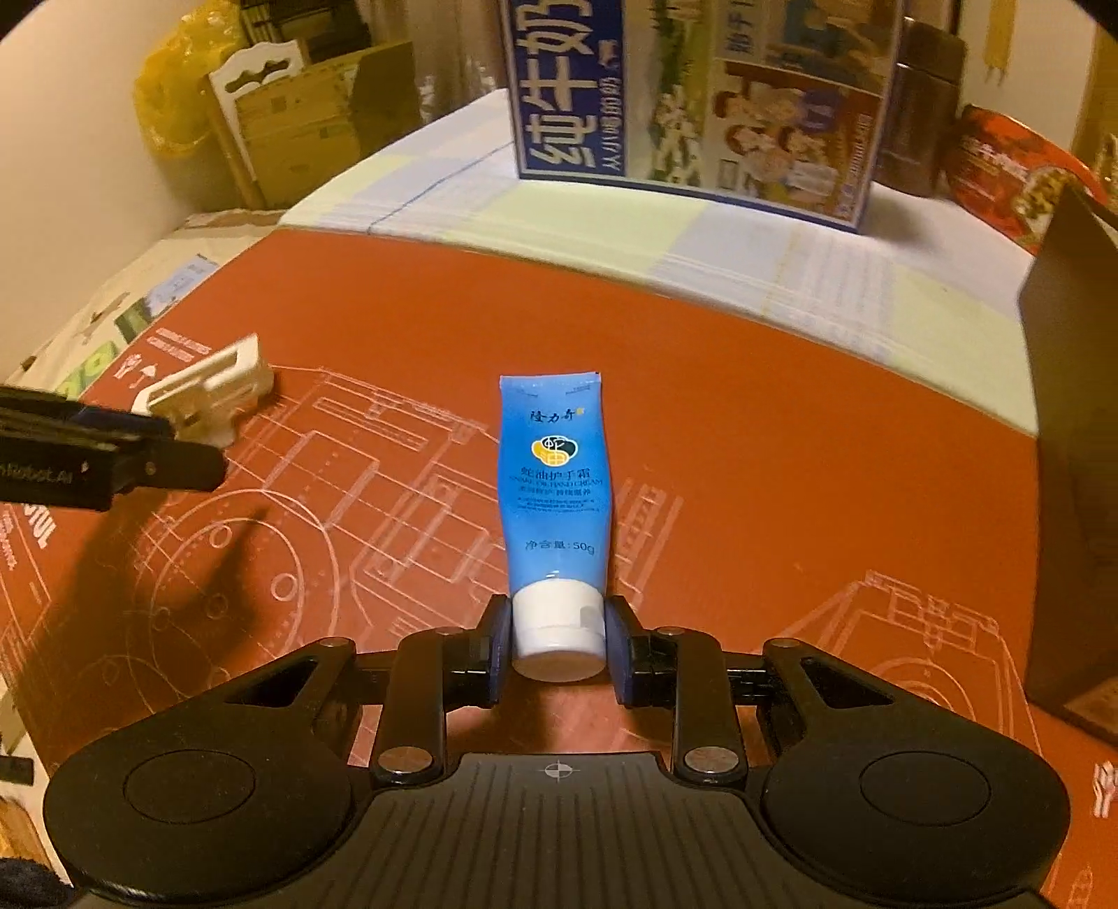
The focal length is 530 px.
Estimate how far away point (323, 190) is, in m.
0.415
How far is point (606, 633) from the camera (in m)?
0.126
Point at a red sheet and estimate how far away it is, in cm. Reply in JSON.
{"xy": [769, 434], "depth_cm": 21.3}
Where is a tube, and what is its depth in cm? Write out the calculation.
Pixel: (556, 476)
Edges: (502, 531), (611, 526)
Apparent span = √((611 − 502)² + (531 − 526)²) = 109 px
Physical span ≈ 3.2 cm
Distance from the camera = focal length × physical span / apparent span = 530 × 3.2 / 109 = 15.6 cm
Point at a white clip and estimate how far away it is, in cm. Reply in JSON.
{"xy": [210, 389], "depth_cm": 21.4}
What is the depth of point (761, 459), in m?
0.206
